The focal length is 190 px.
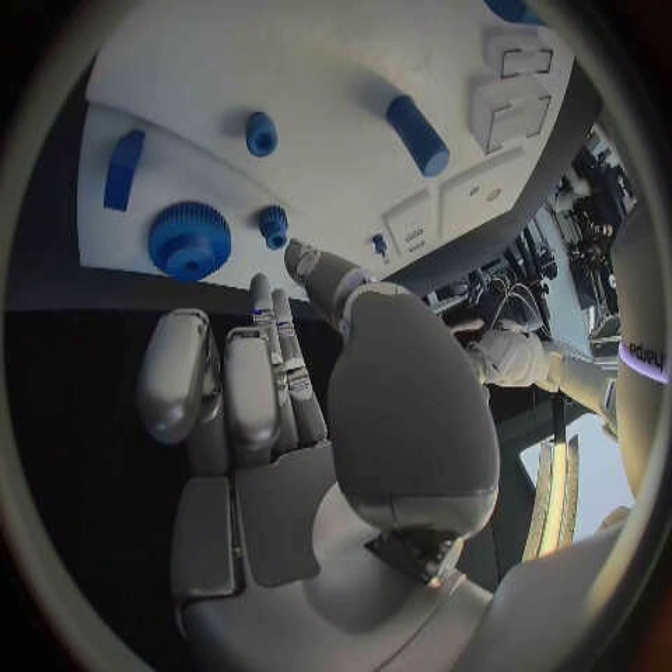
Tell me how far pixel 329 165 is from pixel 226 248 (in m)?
0.09

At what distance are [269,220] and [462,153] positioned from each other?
0.573 ft

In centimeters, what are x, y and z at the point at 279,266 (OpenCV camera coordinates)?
(-5.5, -6.0, 19.6)

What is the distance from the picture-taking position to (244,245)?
0.15 metres

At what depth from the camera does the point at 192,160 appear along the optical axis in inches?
2.63

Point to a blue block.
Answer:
[122, 168]

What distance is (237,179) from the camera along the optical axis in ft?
0.30

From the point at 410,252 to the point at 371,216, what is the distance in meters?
0.13

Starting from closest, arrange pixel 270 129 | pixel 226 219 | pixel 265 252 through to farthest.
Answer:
pixel 270 129 < pixel 226 219 < pixel 265 252

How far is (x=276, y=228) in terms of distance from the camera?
0.406ft

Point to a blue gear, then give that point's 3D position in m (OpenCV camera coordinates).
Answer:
(188, 241), at (-0.091, -0.049, 0.096)

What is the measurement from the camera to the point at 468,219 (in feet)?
0.70

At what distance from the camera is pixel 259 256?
170 millimetres

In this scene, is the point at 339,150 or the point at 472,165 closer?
the point at 339,150

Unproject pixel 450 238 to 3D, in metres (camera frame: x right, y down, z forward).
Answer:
(0.198, -0.129, 0.260)

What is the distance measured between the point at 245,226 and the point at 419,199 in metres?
0.16

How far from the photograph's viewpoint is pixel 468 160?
121 mm

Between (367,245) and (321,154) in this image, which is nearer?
(321,154)

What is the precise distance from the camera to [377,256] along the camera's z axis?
0.840ft
